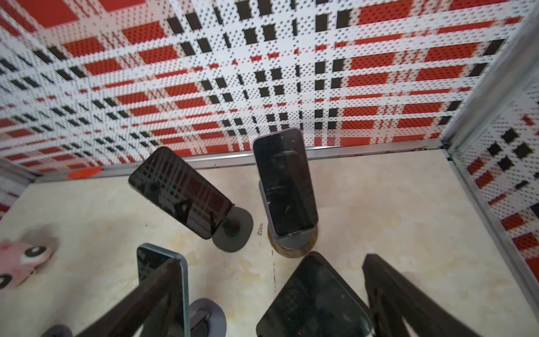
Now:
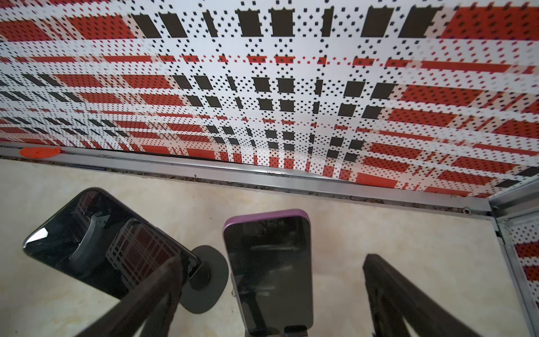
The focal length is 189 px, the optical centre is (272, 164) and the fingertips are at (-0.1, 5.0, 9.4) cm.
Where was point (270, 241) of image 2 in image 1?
[280, 150]
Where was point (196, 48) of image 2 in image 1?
[218, 57]
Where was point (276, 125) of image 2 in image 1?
[273, 109]
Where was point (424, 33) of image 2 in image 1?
[349, 23]
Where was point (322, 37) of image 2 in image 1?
[294, 36]
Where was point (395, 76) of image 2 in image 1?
[342, 53]
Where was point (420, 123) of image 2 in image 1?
[369, 84]
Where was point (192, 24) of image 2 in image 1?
[216, 42]
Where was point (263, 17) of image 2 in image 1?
[258, 30]
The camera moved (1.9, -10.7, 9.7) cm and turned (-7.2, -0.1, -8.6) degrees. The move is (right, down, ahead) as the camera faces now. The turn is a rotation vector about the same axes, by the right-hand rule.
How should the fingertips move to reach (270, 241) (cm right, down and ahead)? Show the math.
Same point in image 1: (280, 150)
Lens distortion: small
Corrected for the turn = (280, 150) rotated by (7.2, 0.1, 8.6) degrees = (284, 127)
Shift in y = 127 - 241 = -114 px
Pixels from centre = 127 - 164 = -37 px
Depth = (focal length · move down - pixels from centre · move ahead) / shift = (189 · (-10.7) - (-37) · 9.7) / (-114) = (-2022.3 - (-358.9)) / (-114) = -1663.4 / (-114) = 14.6 cm
Right of the camera ≈ -0.1 cm
Down from the camera ≈ 5.5 cm
From the fingertips = (right, down, depth) - fingertips = (-0.1, 5.5, 14.6) - (-0.1, 5.0, 9.4) = (0.0, 0.5, 5.2) cm
Would closing now pinch that exact spot? no
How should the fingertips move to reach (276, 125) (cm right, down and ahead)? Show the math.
Same point in image 1: (273, 109)
Lens distortion: small
Corrected for the turn = (273, 109) rotated by (7.2, 0.1, 8.6) degrees = (284, 83)
Shift in y = 83 - 125 = -42 px
Pixels from centre = 83 - 164 = -81 px
Depth = (focal length · move down - pixels from centre · move ahead) / shift = (189 · (-10.7) - (-81) · 9.7) / (-42) = (-2022.3 - (-785.7)) / (-42) = -1236.6 / (-42) = 29.4 cm
Right of the camera ≈ 0.5 cm
Down from the camera ≈ -5.7 cm
From the fingertips = (right, down, depth) - fingertips = (0.5, -5.7, 29.4) - (-0.1, 5.0, 9.4) = (0.6, -10.7, 20.0) cm
Would closing now pinch that exact spot? no
